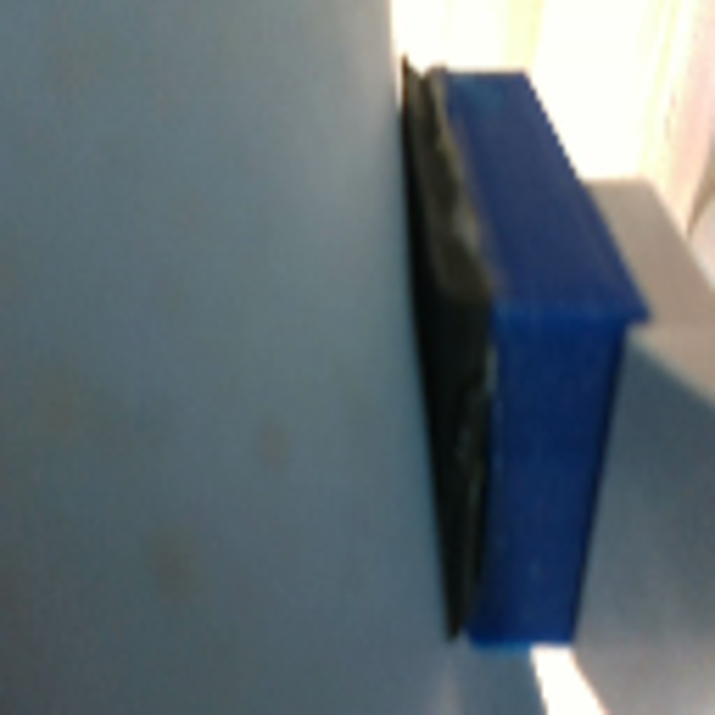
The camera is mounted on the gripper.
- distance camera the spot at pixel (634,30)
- I'd estimate 513 mm.
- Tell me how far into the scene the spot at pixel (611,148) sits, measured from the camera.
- 536 mm, roughly.
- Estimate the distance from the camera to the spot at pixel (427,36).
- About 514 mm.
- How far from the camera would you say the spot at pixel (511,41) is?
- The spot at pixel (511,41) sits about 515 mm away.
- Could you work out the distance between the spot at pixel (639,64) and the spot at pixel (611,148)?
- It's about 48 mm.
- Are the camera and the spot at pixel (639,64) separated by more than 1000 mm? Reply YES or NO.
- NO
